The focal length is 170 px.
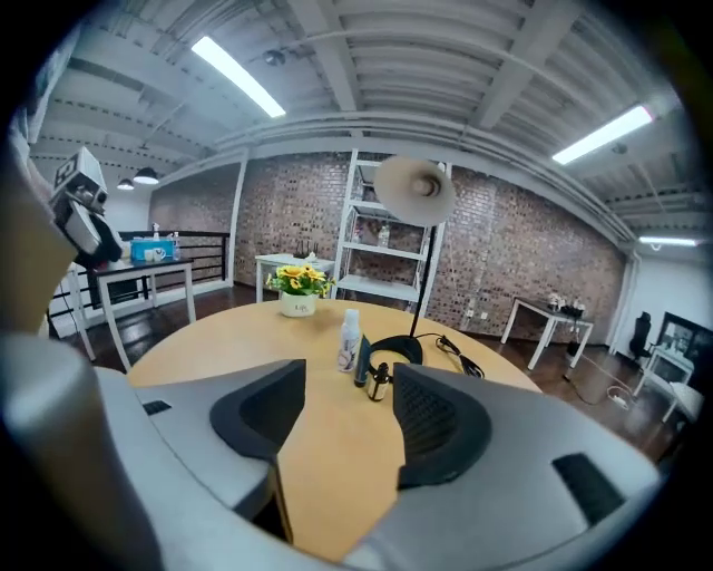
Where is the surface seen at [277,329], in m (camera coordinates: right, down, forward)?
(-0.224, 0.156, 0.472)

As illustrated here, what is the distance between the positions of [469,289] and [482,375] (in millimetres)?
2237

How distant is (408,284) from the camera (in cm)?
229.6

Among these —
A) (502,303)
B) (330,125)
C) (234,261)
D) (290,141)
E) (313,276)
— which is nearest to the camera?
(313,276)

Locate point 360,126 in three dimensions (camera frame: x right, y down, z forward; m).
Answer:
(0.110, -2.012, 1.782)

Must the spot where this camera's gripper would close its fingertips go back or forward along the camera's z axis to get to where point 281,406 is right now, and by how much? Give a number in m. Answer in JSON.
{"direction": "back", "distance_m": 0.039}

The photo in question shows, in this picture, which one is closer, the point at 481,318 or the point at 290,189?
the point at 481,318

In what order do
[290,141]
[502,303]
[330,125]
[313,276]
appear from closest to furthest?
[313,276] < [330,125] < [502,303] < [290,141]

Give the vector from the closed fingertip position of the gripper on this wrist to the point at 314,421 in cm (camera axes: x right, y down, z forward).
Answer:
(-5.4, 17.9, 11.4)

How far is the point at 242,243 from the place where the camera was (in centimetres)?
279.0

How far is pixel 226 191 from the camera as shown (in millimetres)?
2719

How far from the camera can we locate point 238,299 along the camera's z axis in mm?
2426

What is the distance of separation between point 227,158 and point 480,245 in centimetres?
480.9

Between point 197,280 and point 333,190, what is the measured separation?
2.720m

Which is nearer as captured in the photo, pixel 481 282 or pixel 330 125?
pixel 330 125

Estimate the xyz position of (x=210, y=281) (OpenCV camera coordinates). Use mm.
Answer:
(-2674, 67, 2608)

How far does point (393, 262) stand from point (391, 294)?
683 millimetres

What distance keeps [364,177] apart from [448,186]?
2065mm

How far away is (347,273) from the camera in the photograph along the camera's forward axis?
2.403 meters

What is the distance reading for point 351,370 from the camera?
35.4cm

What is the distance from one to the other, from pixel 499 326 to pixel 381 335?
9.039ft

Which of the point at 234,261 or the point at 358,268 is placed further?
the point at 234,261

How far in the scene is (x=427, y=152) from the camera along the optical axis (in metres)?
1.936

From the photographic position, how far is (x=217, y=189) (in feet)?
9.052

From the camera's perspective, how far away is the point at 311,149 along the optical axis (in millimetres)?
2239

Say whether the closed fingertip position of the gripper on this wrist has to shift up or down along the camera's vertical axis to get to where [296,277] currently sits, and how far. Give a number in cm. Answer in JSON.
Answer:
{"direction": "up", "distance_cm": 5.6}

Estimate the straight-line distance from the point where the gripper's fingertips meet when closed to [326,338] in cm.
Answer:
39.5
